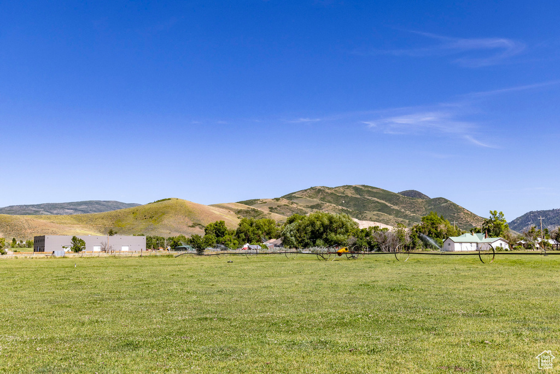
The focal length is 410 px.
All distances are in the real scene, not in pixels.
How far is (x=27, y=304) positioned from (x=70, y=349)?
10.8 m

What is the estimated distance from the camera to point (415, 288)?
25.0 m

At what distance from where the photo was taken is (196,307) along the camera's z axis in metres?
18.5

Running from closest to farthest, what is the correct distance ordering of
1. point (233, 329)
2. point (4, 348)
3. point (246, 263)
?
point (4, 348) → point (233, 329) → point (246, 263)

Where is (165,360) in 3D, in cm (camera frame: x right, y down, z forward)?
(-284, 428, 1027)

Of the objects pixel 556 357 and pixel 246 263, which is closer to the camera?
pixel 556 357

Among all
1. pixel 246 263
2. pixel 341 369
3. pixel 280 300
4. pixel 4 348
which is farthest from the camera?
pixel 246 263

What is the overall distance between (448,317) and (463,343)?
13.4 feet

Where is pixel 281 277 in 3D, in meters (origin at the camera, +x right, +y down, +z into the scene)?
(0.16, 7.44, 34.00)

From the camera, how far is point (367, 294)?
2227 centimetres

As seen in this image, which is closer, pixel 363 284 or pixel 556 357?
pixel 556 357

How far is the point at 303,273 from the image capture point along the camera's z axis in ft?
125

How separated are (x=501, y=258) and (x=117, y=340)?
234 ft

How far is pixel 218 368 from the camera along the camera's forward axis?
9.50 m

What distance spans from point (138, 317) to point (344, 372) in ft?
32.1

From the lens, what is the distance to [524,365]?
30.7 ft

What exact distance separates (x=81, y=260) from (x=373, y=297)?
63.9 meters

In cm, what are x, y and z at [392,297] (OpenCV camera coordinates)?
(571, 561, 2106)

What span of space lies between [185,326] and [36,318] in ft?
20.7

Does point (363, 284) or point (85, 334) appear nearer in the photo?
point (85, 334)

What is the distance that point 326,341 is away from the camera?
11961 mm

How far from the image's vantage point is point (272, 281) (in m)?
30.5

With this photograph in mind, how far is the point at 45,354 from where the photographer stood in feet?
35.5
